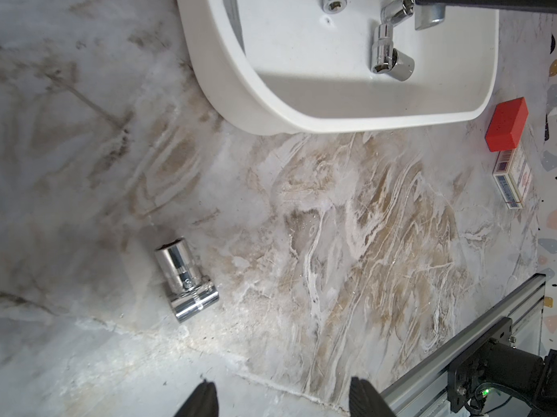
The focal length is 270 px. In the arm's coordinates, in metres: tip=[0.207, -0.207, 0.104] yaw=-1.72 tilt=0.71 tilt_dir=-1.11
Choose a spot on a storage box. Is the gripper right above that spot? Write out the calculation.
Storage box: pixel (512, 175)
Spot straight below the gripper: (202, 317)
Offset right in the image ≈ 0.425 m
Offset up in the image ≈ 0.111 m
Image right, in the arm's axes = (cos(yaw), sin(yaw)) = (cos(-1.72), sin(-1.72)) = (-0.149, -0.989)
Image up, in the arm's axes = (-sin(yaw), cos(yaw)) = (0.989, -0.149)
Move = offset right × image right + offset up × image up = 0.425 × (-0.149, -0.989) + 0.111 × (0.989, -0.149) = (0.046, -0.437) m
Target = tip + move = (0.207, -0.207) + (0.046, -0.437) = (0.253, -0.644) m
Length of the move = √(0.046² + (-0.437)²) = 0.439 m
Lined up (within 0.02 m)? 0.439 ≥ 0.02, so no
